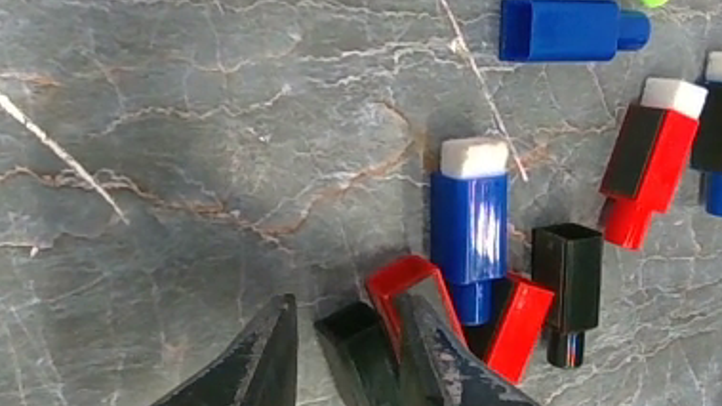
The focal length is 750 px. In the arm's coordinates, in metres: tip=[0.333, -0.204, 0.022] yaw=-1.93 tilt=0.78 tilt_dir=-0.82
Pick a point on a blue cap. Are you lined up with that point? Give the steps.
Blue cap: at (471, 298)
Going straight down, the gripper lands at: (340, 307)
Error right in the image ≈ 0.029 m
Error up in the image ≈ -0.001 m
Image right, in the arm's axes = (cos(yaw), sin(yaw)) = (cos(-1.93), sin(-1.93)) = (-0.352, -0.936)
Image up, in the arm's axes = (-sin(yaw), cos(yaw)) = (0.936, -0.352)
Move = error right · image right + error up · image up = 0.029 · (-0.352, -0.936) + (-0.001) · (0.936, -0.352) = (-0.011, -0.027) m
New position = tip + move = (0.333, -0.204) + (-0.011, -0.027) = (0.322, -0.231) m
Distance to move = √((-0.011)² + (-0.027)²) = 0.029 m
Lined up (within 0.02 m)? 0.029 ≥ 0.02, so no
